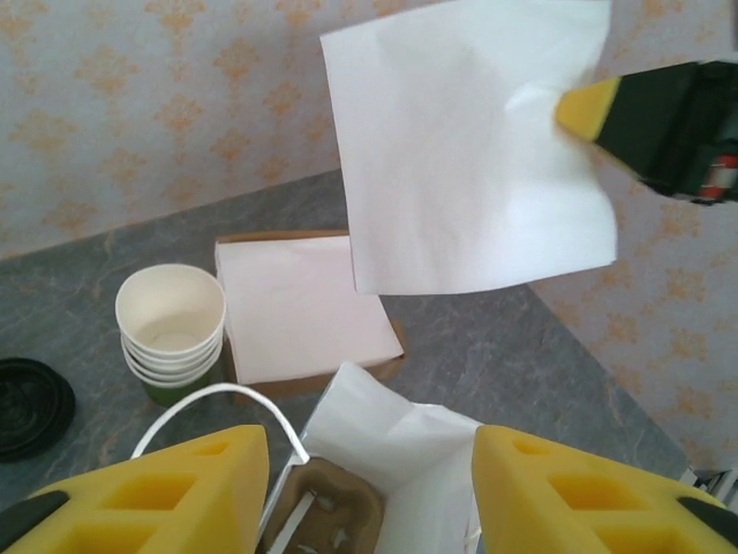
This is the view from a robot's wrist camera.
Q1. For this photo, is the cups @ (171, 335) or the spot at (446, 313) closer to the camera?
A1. The cups @ (171, 335)

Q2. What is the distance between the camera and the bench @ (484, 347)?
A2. About 67.4 centimetres

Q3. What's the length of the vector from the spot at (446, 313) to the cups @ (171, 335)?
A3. About 39.6 centimetres

